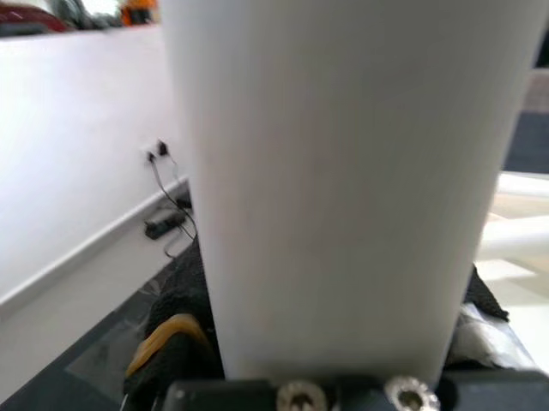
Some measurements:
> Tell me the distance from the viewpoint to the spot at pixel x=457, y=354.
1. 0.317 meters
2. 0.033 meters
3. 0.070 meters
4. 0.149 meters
3
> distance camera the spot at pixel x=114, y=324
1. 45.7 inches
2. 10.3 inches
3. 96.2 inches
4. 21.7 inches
2
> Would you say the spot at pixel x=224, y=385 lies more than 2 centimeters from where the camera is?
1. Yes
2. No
1
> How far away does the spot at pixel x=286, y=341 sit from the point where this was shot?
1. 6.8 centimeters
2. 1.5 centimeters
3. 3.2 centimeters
1
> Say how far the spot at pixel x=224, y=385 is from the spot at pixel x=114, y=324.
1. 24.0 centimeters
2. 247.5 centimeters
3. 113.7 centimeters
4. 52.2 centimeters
1
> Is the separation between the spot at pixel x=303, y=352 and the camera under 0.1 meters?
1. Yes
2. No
1
